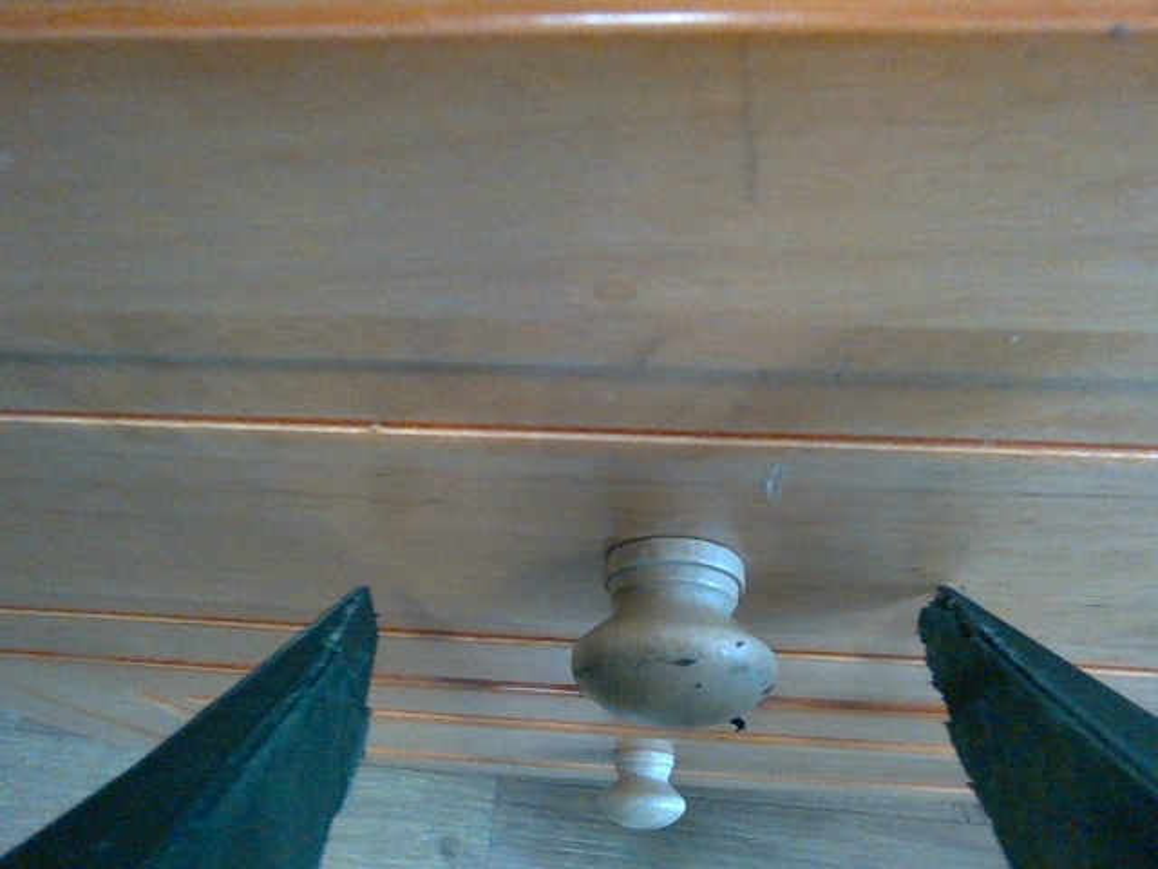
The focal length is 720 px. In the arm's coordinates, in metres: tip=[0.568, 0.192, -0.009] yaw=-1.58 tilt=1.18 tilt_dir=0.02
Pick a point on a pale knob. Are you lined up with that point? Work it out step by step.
Pale knob: at (673, 641)
Going straight down, the gripper lands at: (637, 604)
Offset right in the picture: about 0.004 m
Offset up in the picture: about -0.012 m
Picture right, in the arm's axes = (cos(yaw), sin(yaw)) = (cos(-1.58), sin(-1.58)) = (-0.009, -1.000)
Picture up, in the arm's axes = (-sin(yaw), cos(yaw)) = (1.000, -0.009)
Move = offset right * picture right + offset up * picture up = 0.004 * (-0.009, -1.000) + (-0.012) * (1.000, -0.009) = (-0.012, -0.004) m
Goal = tip + move = (0.568, 0.192) + (-0.012, -0.004) = (0.556, 0.188) m
Distance to move = sqrt((-0.012)^2 + (-0.004)^2) = 0.013 m
Lined up (within 0.02 m)? 0.013 < 0.02, so yes
